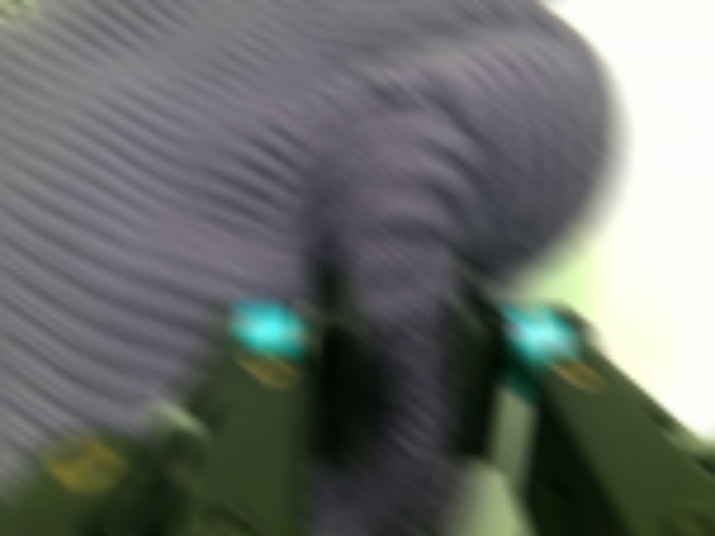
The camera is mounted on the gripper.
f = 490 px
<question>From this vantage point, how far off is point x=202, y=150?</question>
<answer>4.8 inches</answer>
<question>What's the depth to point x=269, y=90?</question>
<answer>5.5 inches</answer>
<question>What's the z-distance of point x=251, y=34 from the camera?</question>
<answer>6.3 inches</answer>
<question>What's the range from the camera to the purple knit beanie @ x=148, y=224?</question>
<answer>4.4 inches</answer>
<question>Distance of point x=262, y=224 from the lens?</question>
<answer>4.3 inches</answer>
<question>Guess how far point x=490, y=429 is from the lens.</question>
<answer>3.1 inches</answer>
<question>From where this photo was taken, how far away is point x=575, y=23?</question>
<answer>7.2 inches</answer>
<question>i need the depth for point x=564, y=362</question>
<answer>2.8 inches</answer>
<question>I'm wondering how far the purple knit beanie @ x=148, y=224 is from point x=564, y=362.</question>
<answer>3.6 inches</answer>
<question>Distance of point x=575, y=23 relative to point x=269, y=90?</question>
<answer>4.8 inches</answer>
